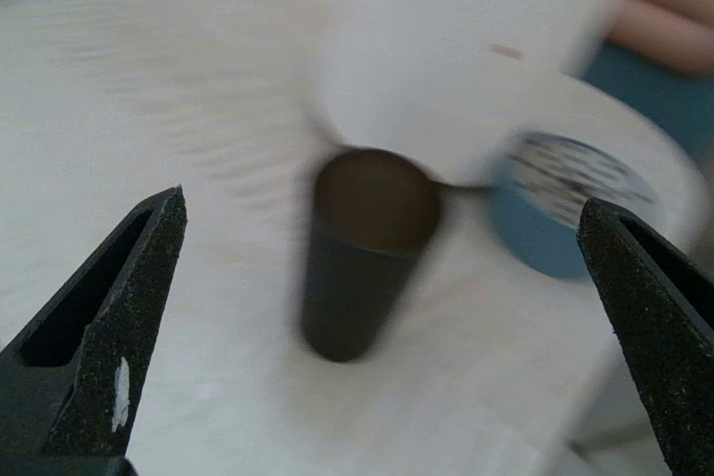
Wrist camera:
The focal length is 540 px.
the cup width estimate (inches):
2
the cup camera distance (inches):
10
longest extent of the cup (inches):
5
